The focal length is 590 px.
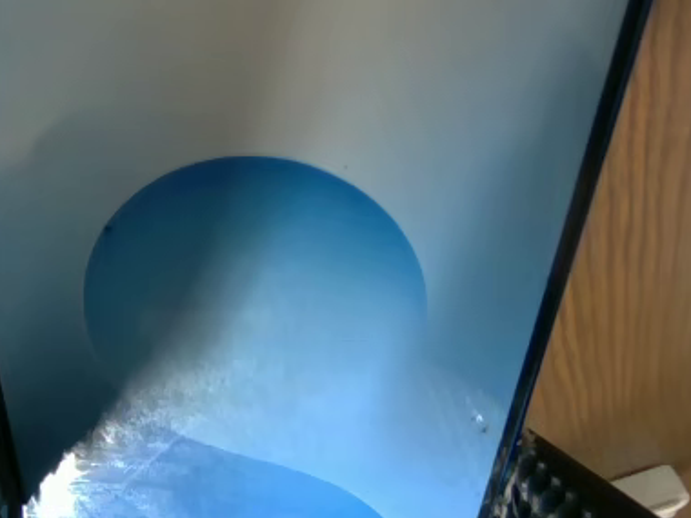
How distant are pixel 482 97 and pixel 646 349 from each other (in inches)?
11.56

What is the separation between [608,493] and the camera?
7.7 cm

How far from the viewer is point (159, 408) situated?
0.268ft

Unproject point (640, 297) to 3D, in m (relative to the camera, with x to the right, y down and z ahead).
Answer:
(0.125, 0.016, 0.274)

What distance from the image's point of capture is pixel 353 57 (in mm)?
65

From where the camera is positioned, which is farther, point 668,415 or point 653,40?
point 668,415

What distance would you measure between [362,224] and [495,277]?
1.8cm

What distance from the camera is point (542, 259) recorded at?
7.7 cm

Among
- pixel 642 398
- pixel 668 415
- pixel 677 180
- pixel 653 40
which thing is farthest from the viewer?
pixel 668 415

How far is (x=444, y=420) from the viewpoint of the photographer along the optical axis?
3.40 inches

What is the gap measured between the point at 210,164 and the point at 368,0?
0.025 metres

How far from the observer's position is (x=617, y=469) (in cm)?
50.0

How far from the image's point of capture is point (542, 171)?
0.072 m

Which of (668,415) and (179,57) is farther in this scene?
(668,415)

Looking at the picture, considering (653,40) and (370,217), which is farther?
(653,40)

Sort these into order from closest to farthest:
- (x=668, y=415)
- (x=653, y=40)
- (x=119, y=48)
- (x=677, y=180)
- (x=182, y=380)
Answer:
1. (x=119, y=48)
2. (x=182, y=380)
3. (x=653, y=40)
4. (x=677, y=180)
5. (x=668, y=415)

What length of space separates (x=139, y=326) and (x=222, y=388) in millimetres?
15

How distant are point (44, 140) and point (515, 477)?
0.255 ft

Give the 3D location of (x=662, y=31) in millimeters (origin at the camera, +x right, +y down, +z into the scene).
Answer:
(79, -57, 160)

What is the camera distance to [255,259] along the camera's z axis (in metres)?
0.074

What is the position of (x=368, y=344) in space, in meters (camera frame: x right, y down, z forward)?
(0.003, 0.011, 0.081)

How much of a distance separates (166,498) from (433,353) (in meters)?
0.047

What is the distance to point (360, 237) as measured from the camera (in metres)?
0.074
